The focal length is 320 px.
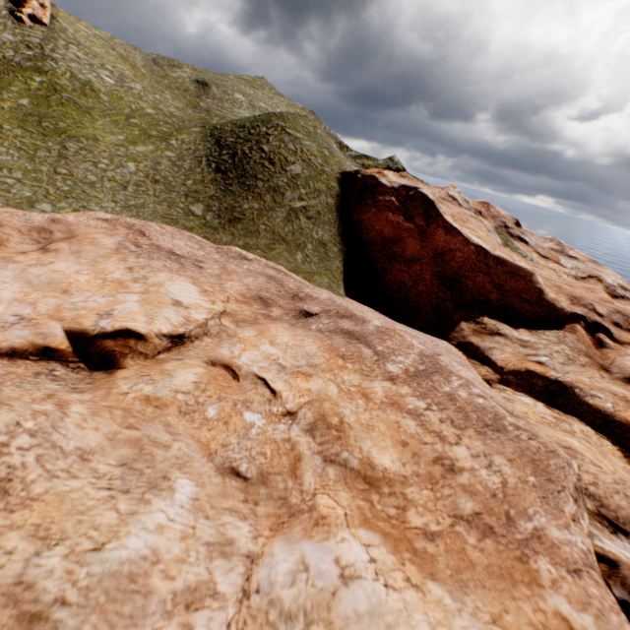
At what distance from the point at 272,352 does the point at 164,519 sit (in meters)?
8.43

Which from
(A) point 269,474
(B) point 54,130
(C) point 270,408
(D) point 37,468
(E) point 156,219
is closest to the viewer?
(D) point 37,468

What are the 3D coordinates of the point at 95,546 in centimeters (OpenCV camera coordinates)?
(-554, 587, 797)

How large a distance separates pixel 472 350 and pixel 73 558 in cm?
2508

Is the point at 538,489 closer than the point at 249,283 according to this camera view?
Yes

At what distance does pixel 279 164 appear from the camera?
31.5 m

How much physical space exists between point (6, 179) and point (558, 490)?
35787mm

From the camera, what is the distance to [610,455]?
18.0m

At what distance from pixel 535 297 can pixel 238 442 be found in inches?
1068

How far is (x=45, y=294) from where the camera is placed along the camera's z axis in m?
14.8

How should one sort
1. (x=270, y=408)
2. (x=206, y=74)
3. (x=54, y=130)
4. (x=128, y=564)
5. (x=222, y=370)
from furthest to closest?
(x=206, y=74)
(x=54, y=130)
(x=222, y=370)
(x=270, y=408)
(x=128, y=564)

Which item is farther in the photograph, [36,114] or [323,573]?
[36,114]

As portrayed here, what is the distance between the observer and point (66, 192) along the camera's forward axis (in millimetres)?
23438

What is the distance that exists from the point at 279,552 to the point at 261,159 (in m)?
31.8

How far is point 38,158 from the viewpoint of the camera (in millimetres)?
24781

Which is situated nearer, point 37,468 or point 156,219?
point 37,468

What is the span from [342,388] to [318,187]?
78.2ft

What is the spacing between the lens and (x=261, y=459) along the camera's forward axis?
11539mm

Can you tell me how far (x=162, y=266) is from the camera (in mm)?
19062

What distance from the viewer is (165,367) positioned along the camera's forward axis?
45.3ft

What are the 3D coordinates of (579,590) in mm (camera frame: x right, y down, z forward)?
(7689, 8004, 9164)

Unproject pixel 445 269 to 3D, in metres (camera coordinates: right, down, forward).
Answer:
(11.54, -4.05, 27.86)

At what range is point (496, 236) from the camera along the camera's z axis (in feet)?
126
